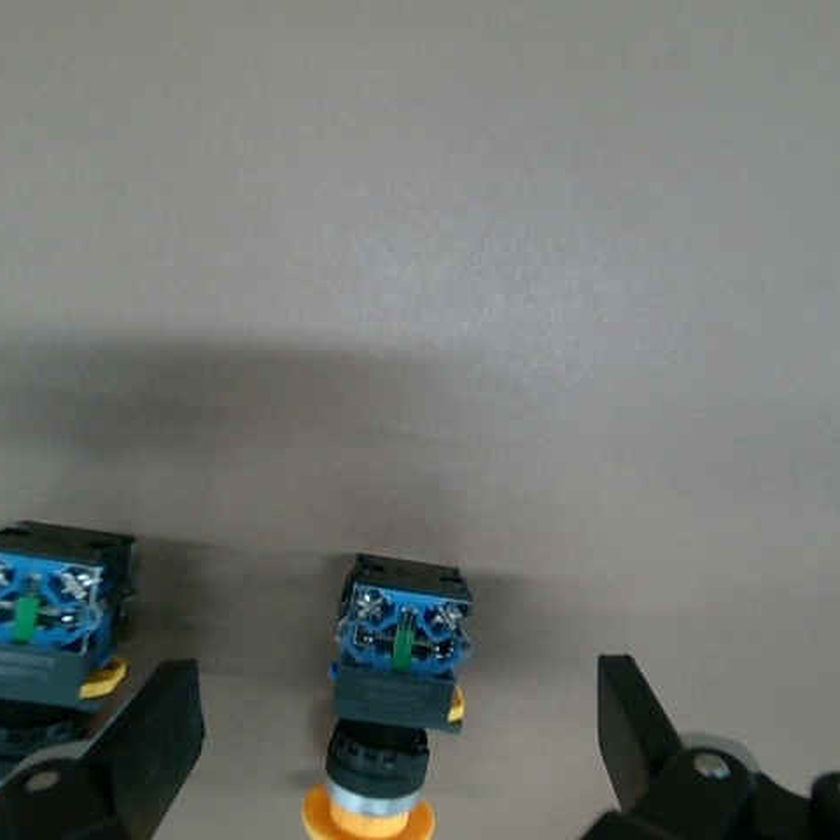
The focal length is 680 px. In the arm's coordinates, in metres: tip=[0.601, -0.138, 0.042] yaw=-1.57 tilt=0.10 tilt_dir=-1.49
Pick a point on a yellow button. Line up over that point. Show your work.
Yellow button: pixel (396, 674)
Spot straight below the gripper: (395, 634)
Gap right in the picture ≈ 0.000 m
Gap up in the picture ≈ -0.011 m
Picture right, in the arm's axes = (cos(yaw), sin(yaw)) = (cos(-1.57), sin(-1.57)) = (0.001, -1.000)
Picture up, in the arm's axes = (-sin(yaw), cos(yaw)) = (1.000, 0.001)
Move = gap right × picture right + gap up × picture up = 0.000 × (0.001, -1.000) + (-0.011) × (1.000, 0.001) = (-0.011, 0.000) m
Goal = tip + move = (0.601, -0.138) + (-0.011, 0.000) = (0.590, -0.138) m
Length of the move = √((-0.011)² + 0.000²) = 0.011 m
Lined up to begin with (within 0.02 m)? 0.011 < 0.02, so yes
